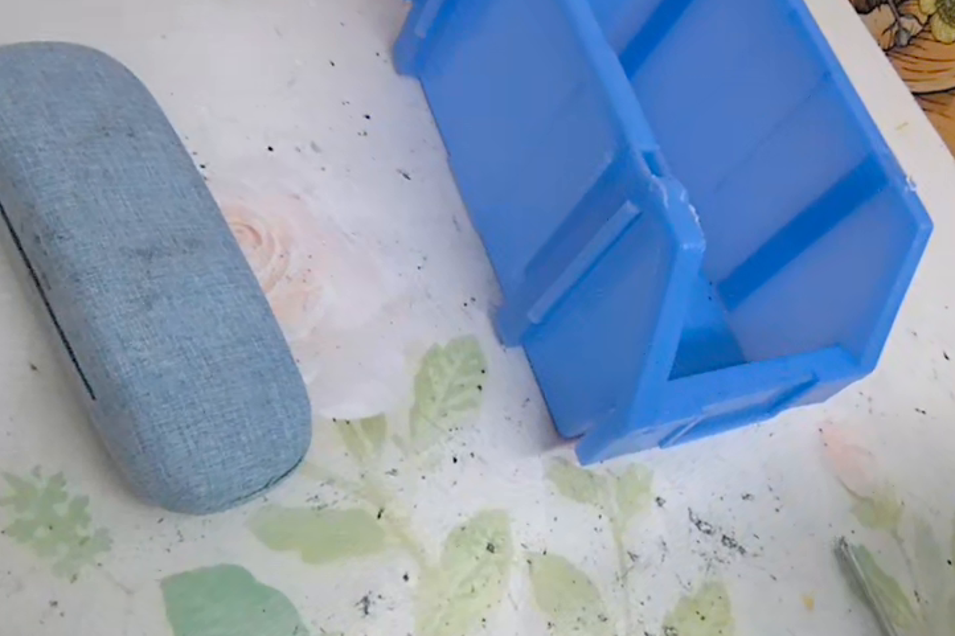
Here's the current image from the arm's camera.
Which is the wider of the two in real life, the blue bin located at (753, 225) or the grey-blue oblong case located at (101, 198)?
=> the blue bin
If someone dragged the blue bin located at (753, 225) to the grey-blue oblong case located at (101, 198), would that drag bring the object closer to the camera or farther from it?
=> closer
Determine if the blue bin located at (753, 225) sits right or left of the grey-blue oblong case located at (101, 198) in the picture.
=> right
